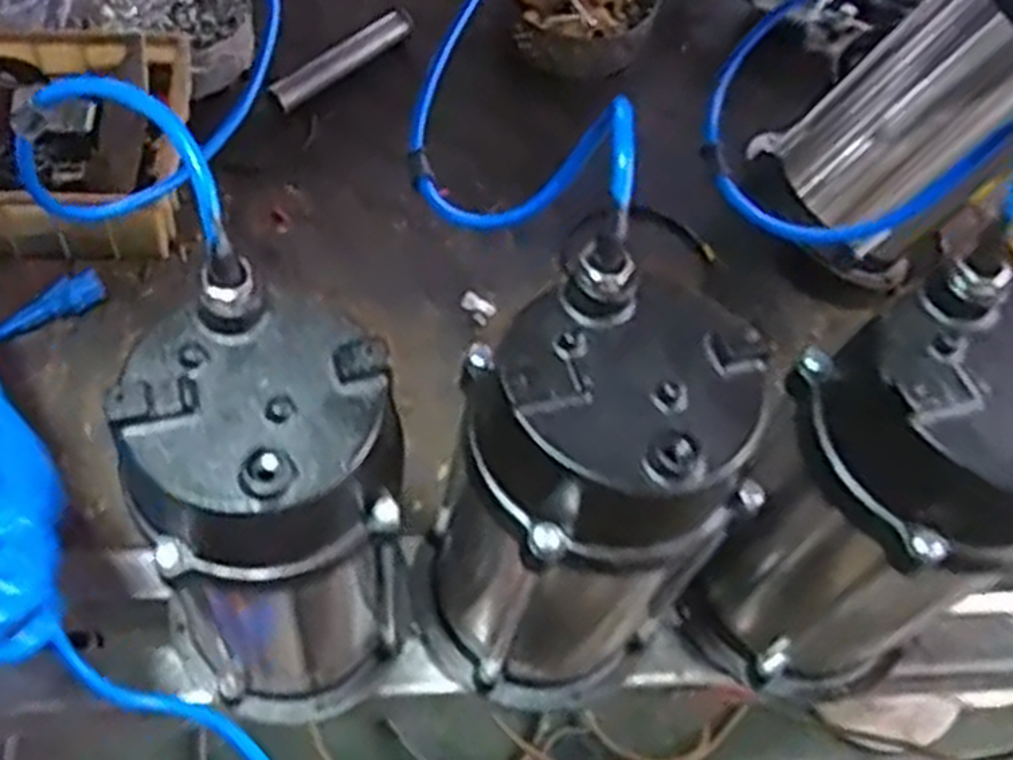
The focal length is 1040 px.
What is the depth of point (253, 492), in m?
0.46
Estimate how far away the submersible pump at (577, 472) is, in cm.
52.0
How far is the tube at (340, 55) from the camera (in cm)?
87.8
